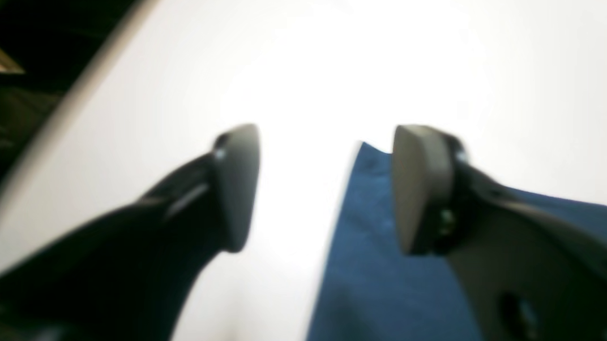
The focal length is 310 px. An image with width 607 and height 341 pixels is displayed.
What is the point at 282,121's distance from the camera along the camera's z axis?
0.970ft

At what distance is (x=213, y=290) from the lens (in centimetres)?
23.6

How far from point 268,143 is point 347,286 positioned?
0.14m

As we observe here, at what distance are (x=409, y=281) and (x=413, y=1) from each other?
319 millimetres

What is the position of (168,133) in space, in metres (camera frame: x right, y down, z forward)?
(-0.126, -0.035, 0.300)

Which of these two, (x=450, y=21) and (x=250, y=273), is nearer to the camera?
(x=250, y=273)

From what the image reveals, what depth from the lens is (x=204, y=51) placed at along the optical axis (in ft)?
1.12

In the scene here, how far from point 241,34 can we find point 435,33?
21.9 cm

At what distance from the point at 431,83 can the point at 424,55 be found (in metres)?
0.04

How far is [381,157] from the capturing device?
0.888 feet

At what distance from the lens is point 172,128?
0.30 meters

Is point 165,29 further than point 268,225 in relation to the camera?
Yes

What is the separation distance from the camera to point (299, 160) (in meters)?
0.28

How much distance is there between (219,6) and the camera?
0.37 m

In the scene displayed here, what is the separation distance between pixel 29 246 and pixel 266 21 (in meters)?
0.31

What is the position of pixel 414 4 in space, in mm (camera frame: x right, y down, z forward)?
(132, -198, 352)

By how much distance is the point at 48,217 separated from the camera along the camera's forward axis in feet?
0.89

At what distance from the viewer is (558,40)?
314 mm

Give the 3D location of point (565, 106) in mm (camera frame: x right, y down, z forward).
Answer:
(259, -63, 280)

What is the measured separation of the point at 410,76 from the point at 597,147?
0.608 ft
